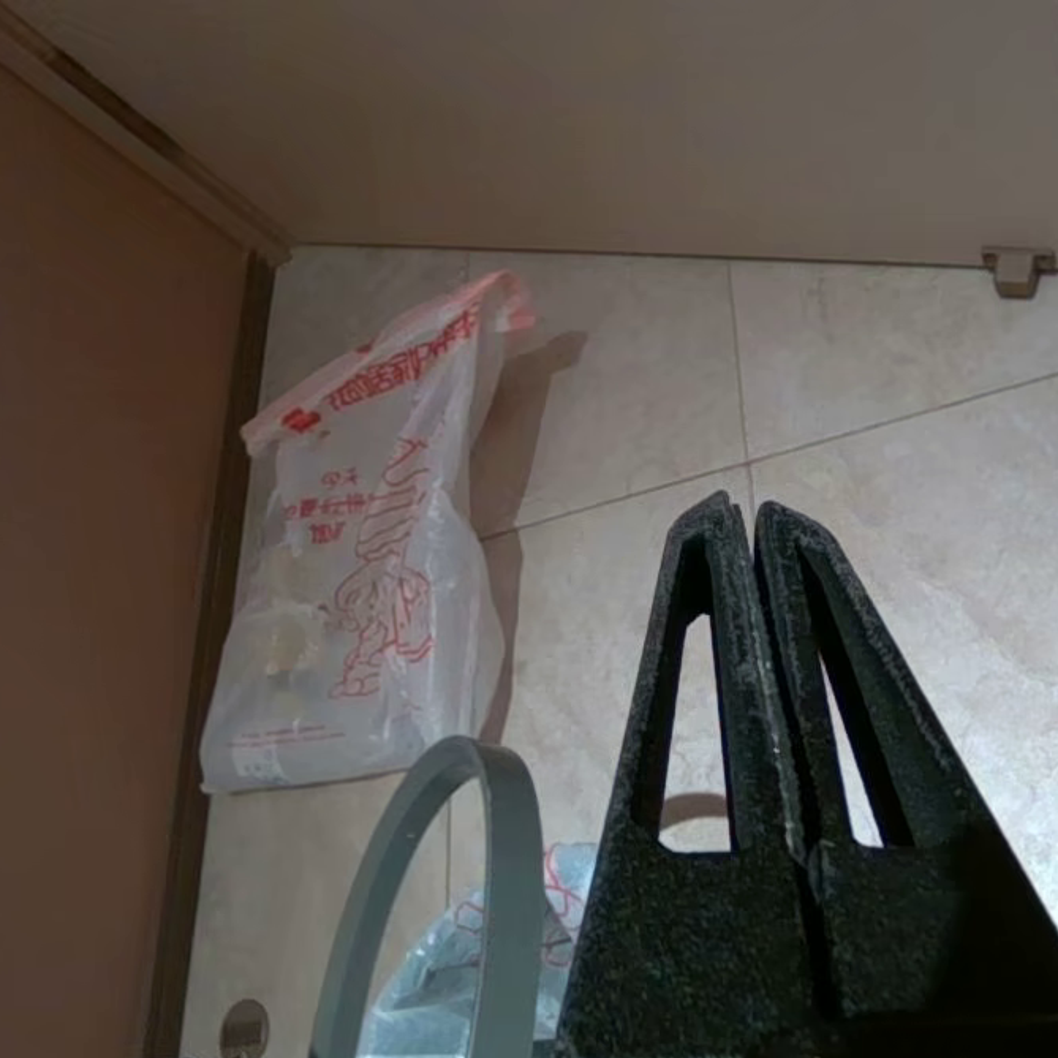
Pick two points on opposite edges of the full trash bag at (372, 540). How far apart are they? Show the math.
Actual size ≈ 42.7 cm
Opposite edges: (341, 782), (402, 313)
Size in pixels = √((402 - 341)² + (782 - 313)²) = 473 px
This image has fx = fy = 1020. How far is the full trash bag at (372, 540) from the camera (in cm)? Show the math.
Depth = focal length × actual size / size in pixels = 1020 × 42.7 / 473 = 92.1 cm
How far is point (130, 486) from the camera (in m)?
1.035
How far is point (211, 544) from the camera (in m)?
1.106
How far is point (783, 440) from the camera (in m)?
0.842
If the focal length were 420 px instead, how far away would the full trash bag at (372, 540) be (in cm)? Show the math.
Depth = focal length × actual size / size in pixels = 420 × 42.7 / 473 = 37.9 cm
